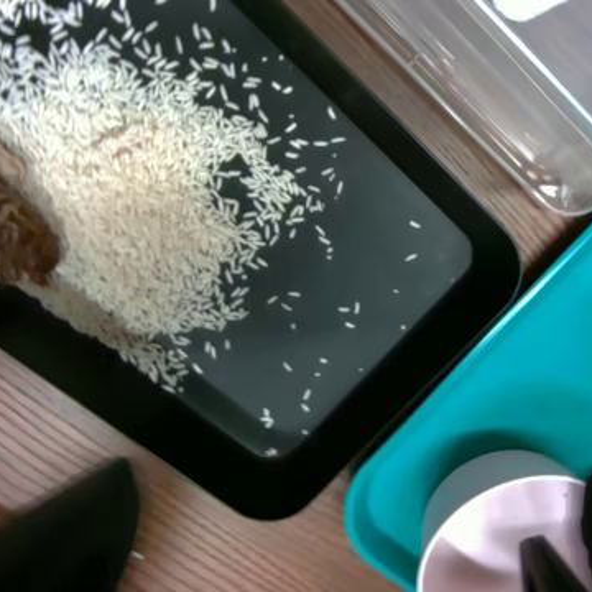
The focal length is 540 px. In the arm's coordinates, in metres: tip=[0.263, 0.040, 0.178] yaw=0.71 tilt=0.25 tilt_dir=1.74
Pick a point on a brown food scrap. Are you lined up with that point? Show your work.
Brown food scrap: pixel (15, 249)
Where the gripper would land: (313, 275)
Error right in the image ≈ -0.130 m
Error up in the image ≈ 0.019 m
Image right, in the arm's axes = (cos(yaw), sin(yaw)) = (cos(0.71), sin(0.71)) = (0.758, 0.652)
Image up, in the arm's axes = (-sin(yaw), cos(yaw)) = (-0.652, 0.758)
Move = error right × image right + error up × image up = -0.130 × (0.758, 0.652) + 0.019 × (-0.652, 0.758) = (-0.111, -0.070) m
Goal = tip + move = (0.263, 0.040) + (-0.111, -0.070) = (0.152, -0.030) m
Length of the move = √((-0.111)² + (-0.070)²) = 0.131 m
Lined up (within 0.02 m)? 0.131 ≥ 0.02, so no
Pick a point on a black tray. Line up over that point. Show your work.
Black tray: pixel (431, 298)
Where the gripper would land: (313, 275)
Error right in the image ≈ 0.063 m
Error up in the image ≈ -0.013 m
Image right, in the arm's axes = (cos(yaw), sin(yaw)) = (cos(0.71), sin(0.71)) = (0.758, 0.652)
Image up, in the arm's axes = (-sin(yaw), cos(yaw)) = (-0.652, 0.758)
Move = error right × image right + error up × image up = 0.063 × (0.758, 0.652) + (-0.013) × (-0.652, 0.758) = (0.056, 0.031) m
Goal = tip + move = (0.263, 0.040) + (0.056, 0.031) = (0.319, 0.071) m
Length of the move = √(0.056² + 0.031²) = 0.064 m
Already lined up (within 0.02 m)? 0.064 ≥ 0.02, so no
